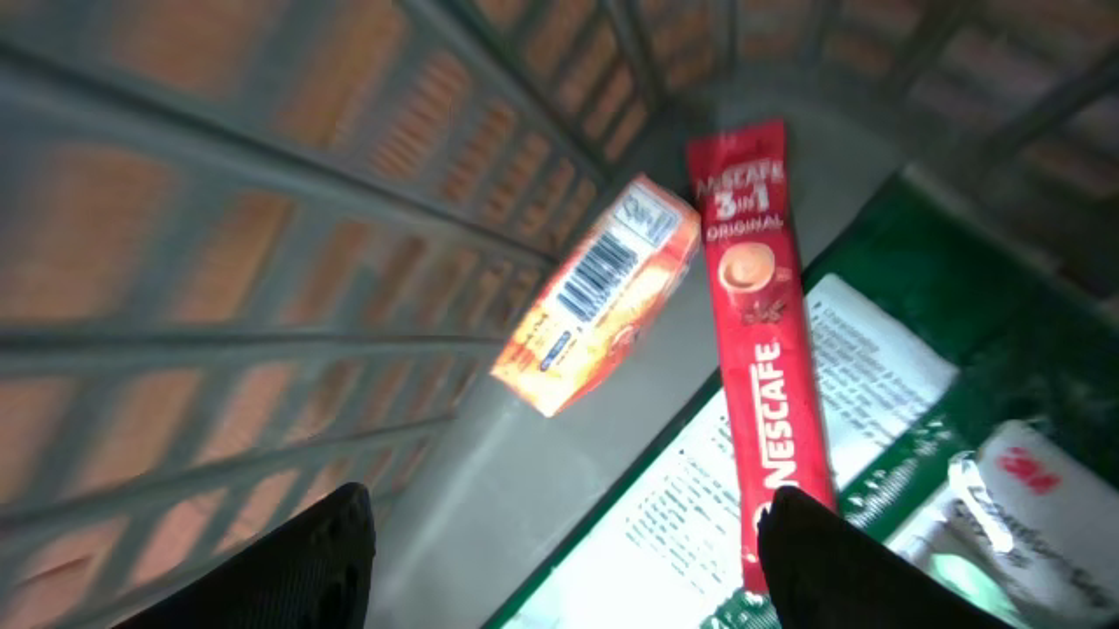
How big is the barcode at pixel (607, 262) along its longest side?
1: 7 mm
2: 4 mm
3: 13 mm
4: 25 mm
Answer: 4
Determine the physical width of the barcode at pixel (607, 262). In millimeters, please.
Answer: 14 mm
